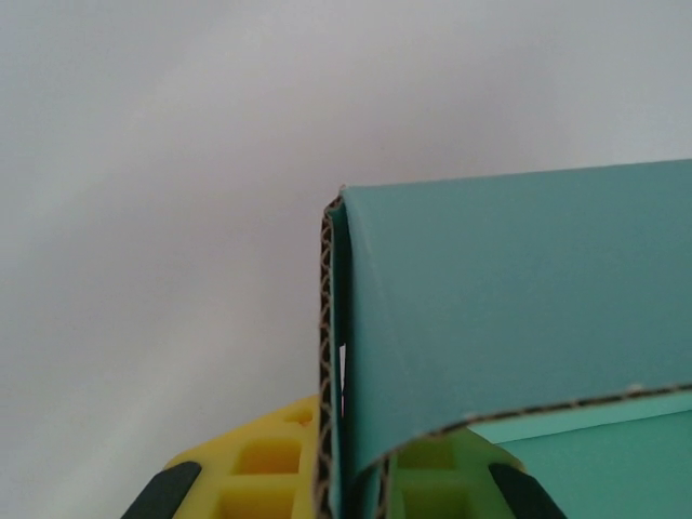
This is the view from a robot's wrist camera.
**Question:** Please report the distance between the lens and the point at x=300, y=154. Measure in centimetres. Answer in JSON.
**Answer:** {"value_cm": 22.0}

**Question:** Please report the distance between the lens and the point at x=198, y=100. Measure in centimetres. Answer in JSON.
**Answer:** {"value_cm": 22.4}

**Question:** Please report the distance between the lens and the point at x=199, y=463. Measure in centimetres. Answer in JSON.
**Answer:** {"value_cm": 6.5}

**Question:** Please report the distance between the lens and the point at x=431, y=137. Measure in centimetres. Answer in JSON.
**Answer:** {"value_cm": 22.2}

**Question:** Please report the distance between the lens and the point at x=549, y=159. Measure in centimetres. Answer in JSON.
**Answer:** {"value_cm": 22.1}

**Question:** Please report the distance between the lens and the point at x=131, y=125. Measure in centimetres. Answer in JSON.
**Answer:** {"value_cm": 22.1}

